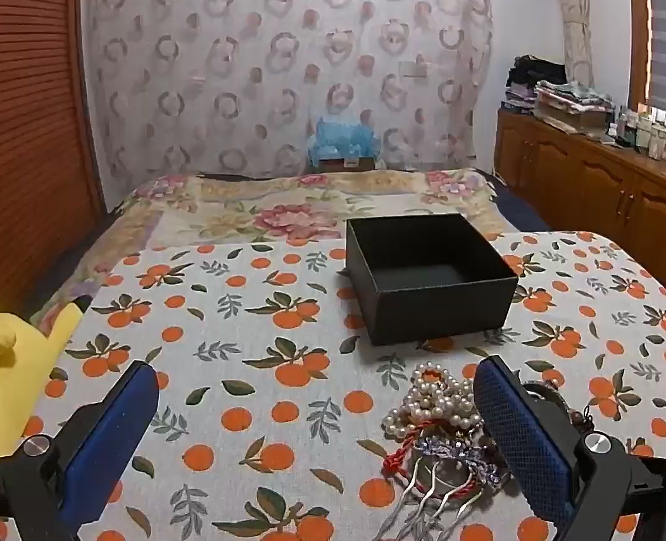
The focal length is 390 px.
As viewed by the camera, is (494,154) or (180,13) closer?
(180,13)

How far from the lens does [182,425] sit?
24.6cm

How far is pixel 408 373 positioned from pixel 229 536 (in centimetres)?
18.0

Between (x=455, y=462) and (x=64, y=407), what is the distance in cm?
29.2

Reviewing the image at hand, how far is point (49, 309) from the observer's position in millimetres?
678

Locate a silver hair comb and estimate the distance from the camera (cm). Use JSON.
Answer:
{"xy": [420, 507], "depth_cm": 19.3}

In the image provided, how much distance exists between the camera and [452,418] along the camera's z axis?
24.2cm

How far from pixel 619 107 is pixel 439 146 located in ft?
3.696

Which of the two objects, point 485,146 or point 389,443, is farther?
point 485,146

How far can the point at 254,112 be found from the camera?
2.005 meters

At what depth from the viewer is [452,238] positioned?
0.415 m

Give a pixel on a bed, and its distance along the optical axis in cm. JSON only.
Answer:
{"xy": [317, 202], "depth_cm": 135.2}

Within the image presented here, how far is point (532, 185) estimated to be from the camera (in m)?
1.938

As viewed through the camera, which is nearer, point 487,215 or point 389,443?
point 389,443

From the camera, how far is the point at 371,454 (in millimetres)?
234

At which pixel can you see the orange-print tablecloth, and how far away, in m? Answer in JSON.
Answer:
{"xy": [254, 329], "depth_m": 0.336}

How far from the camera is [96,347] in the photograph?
0.302m

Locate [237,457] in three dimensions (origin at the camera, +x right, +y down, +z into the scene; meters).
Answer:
(-0.061, 0.123, 0.229)

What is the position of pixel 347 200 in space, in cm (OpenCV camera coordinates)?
(5.3, -24.8, 136.6)

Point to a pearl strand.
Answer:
[434,395]

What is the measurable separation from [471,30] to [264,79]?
4.053 ft
